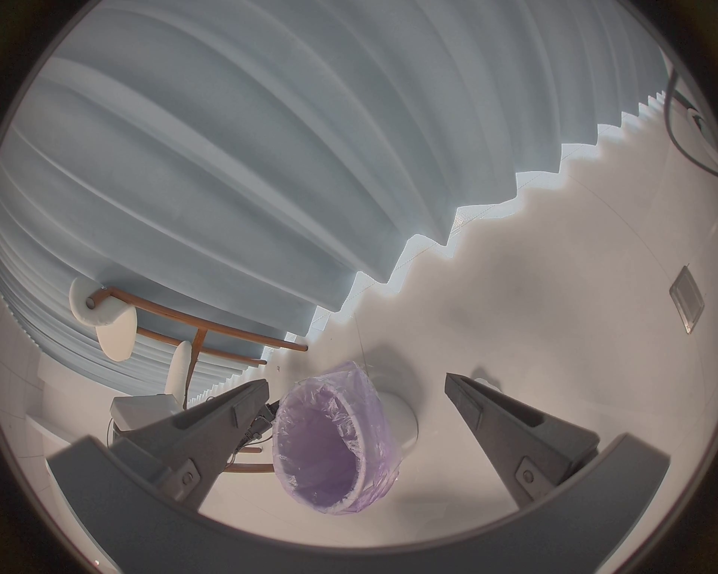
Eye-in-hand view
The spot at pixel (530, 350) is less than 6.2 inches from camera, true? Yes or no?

No

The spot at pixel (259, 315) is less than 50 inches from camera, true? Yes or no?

Yes

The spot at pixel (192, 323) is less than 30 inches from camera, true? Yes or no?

Yes

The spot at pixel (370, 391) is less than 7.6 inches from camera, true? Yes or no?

No

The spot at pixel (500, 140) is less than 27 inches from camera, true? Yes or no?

Yes

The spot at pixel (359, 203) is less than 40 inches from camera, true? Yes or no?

Yes

